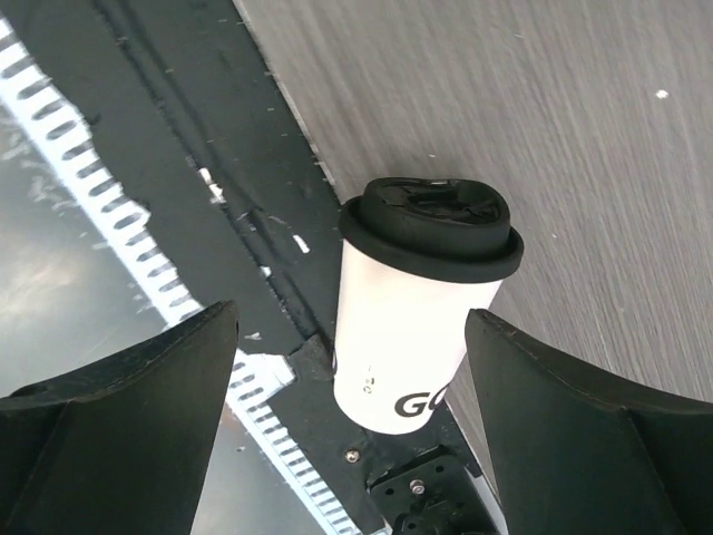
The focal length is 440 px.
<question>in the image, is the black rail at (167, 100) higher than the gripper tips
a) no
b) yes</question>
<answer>b)</answer>
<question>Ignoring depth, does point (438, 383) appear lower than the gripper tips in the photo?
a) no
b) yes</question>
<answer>b)</answer>
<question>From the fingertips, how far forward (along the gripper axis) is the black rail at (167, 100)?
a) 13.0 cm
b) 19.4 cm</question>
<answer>a)</answer>
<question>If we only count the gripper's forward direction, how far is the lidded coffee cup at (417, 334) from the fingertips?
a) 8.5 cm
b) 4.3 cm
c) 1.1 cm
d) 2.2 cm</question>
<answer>d)</answer>
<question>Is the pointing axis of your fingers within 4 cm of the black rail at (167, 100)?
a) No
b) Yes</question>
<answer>a)</answer>
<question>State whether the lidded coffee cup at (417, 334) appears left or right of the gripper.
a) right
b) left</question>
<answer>a)</answer>
